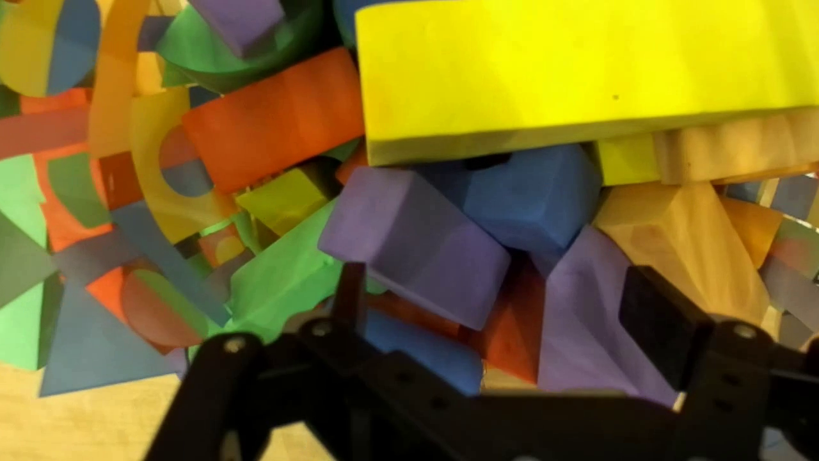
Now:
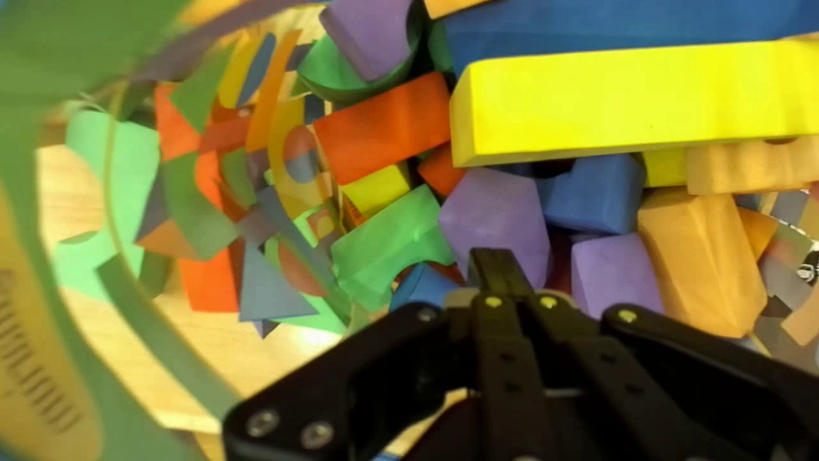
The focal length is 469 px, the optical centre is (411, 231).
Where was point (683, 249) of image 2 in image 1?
[661, 258]
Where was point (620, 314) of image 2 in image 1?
on the gripper
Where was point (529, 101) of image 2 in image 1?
[439, 64]
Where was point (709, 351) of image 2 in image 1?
on the gripper
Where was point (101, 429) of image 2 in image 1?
out of view
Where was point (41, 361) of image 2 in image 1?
out of view
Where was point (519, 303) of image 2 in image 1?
on the gripper
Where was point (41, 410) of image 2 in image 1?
out of view
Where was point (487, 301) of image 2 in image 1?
on the gripper
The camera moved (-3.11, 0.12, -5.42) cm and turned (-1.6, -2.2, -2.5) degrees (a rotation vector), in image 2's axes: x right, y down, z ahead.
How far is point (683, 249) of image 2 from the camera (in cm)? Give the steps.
Match in image 1: (661, 258)
Lens distortion: small
With the camera's turn undone = (661, 258) rotated by (1.6, 2.2, 2.5) degrees = (683, 257)
Parallax in y = 257 - 249 = 8 px, too small to triangulate
Estimated depth ≈ 24.0 cm
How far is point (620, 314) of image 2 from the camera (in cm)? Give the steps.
Match in image 1: it moves with the camera, so can't triangulate
Estimated depth ≈ 11.9 cm
